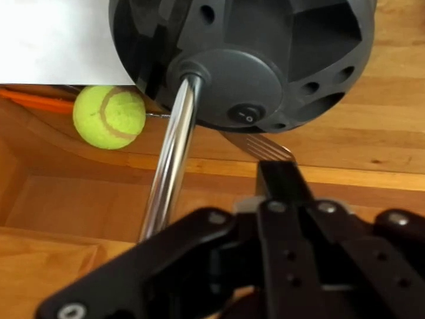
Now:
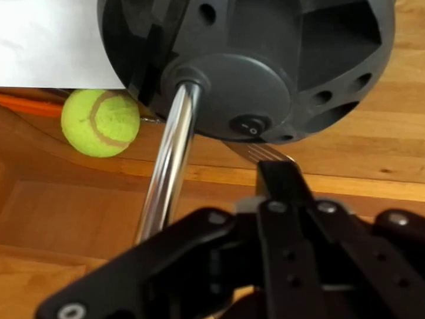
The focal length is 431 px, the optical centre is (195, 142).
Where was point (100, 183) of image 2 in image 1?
[107, 177]
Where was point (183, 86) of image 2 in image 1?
[186, 79]
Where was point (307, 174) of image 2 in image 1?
[303, 166]
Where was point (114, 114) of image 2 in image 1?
[122, 108]
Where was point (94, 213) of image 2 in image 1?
[102, 205]
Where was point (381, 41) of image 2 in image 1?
[362, 37]
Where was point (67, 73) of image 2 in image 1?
[78, 71]
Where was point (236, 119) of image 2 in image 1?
[234, 108]
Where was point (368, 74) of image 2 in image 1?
[351, 67]
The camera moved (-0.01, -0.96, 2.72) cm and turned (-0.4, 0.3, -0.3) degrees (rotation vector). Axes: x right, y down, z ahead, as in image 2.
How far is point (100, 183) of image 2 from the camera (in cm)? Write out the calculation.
Match in image 1: (107, 177)
Lens distortion: small
Corrected for the turn = (107, 177) rotated by (0.4, -0.3, 0.3) degrees = (105, 174)
Parallax in y = 174 − 183 = -9 px, too small to triangulate
Estimated depth ≈ 49.5 cm
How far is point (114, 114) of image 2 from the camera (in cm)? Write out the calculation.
Match in image 1: (122, 108)
Lens distortion: small
Corrected for the turn = (122, 108) rotated by (0.4, -0.3, 0.3) degrees = (120, 105)
Parallax in y = 105 − 114 = -9 px, too small to triangulate
Estimated depth ≈ 33.4 cm
